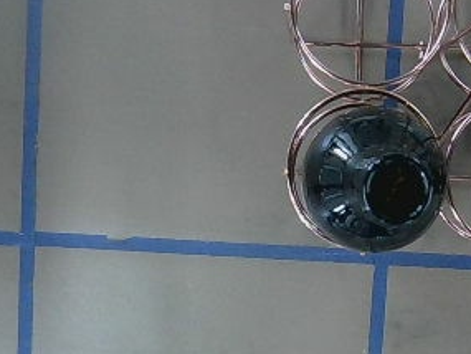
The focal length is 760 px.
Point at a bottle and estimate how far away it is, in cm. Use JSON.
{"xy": [375, 177], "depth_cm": 27.2}
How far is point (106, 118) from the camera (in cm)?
51.4
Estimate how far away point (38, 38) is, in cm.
50.8
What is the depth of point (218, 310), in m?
0.529
